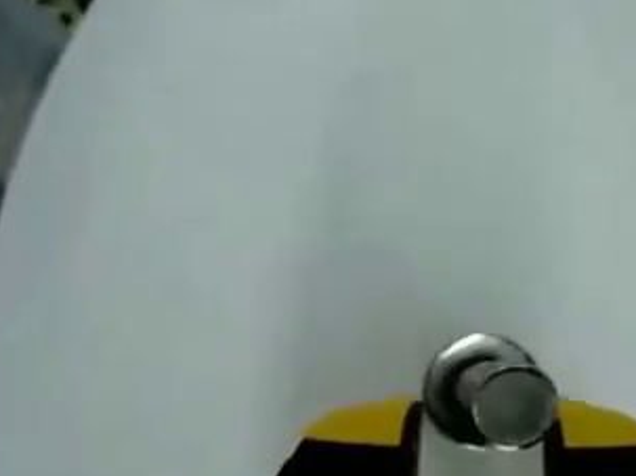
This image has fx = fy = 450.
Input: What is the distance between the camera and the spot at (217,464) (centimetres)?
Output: 14.8
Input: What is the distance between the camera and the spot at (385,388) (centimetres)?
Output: 14.1
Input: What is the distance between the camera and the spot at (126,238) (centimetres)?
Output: 18.5
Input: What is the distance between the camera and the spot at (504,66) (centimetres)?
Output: 16.5
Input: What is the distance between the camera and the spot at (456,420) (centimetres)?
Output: 11.7
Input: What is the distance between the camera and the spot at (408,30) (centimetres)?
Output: 18.2
